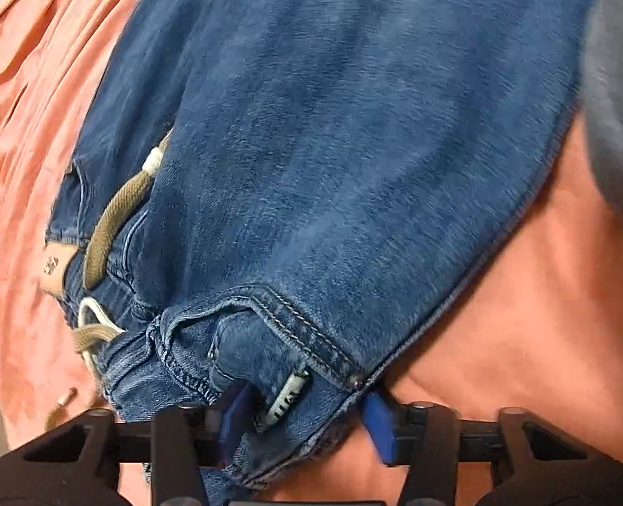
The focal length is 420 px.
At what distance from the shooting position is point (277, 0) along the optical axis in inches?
7.26

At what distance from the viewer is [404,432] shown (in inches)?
3.78

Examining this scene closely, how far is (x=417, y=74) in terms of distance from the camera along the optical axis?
13.8 centimetres

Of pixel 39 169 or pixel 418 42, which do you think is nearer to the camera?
pixel 418 42

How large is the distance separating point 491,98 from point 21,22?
983mm

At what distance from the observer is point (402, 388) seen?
13.0 centimetres

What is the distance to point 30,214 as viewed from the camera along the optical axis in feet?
1.320

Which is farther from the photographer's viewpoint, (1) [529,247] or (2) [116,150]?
(2) [116,150]

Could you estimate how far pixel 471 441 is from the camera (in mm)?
87

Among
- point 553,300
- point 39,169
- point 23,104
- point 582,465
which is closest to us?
point 582,465

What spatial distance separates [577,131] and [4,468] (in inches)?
6.73

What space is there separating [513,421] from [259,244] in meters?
0.116

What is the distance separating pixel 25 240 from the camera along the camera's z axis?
1.315 ft

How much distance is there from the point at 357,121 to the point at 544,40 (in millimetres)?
77

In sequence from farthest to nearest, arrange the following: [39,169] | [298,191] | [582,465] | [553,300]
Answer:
[39,169] → [298,191] → [553,300] → [582,465]

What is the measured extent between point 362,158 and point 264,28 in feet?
0.312

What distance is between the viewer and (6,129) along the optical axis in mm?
621

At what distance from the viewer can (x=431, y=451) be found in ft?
0.253

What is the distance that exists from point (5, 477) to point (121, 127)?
0.278m

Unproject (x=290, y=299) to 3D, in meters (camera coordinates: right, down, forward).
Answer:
(-0.007, 0.016, 0.144)

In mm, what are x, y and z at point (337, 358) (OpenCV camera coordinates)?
(8, 33, 129)

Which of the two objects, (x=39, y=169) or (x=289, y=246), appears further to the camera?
(x=39, y=169)

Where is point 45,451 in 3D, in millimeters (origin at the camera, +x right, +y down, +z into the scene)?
(-57, 42, 69)
